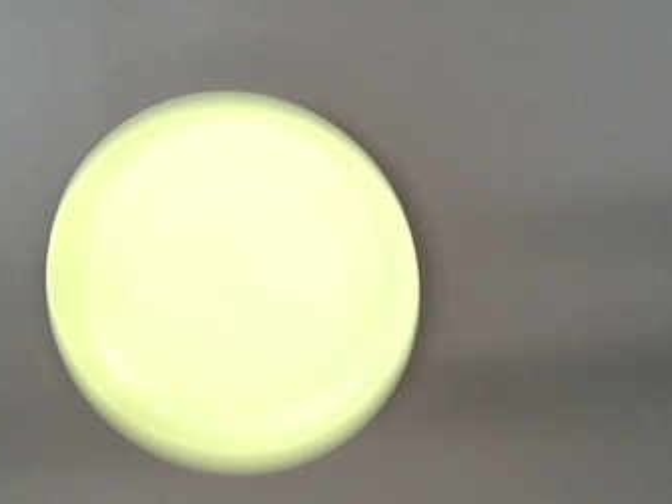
would the yellow plate @ [233, 266] be more than 8.4 cm across
(Y/N)
Answer:
Y
